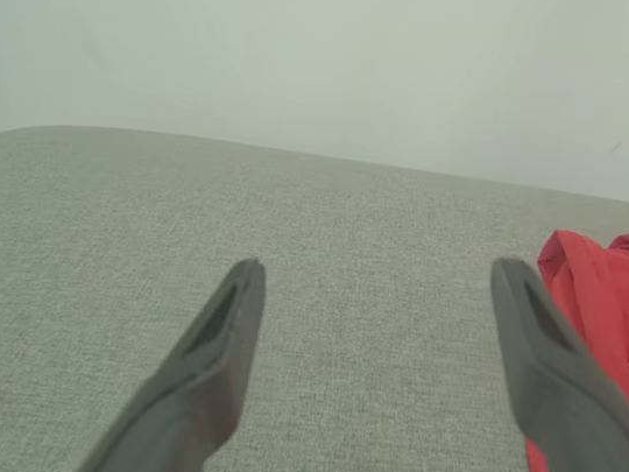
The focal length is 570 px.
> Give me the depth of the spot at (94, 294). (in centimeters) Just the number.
28.7
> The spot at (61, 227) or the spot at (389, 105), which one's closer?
spot at (61, 227)
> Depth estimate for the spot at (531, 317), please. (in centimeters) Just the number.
8.7
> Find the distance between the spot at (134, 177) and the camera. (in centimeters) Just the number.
39.7
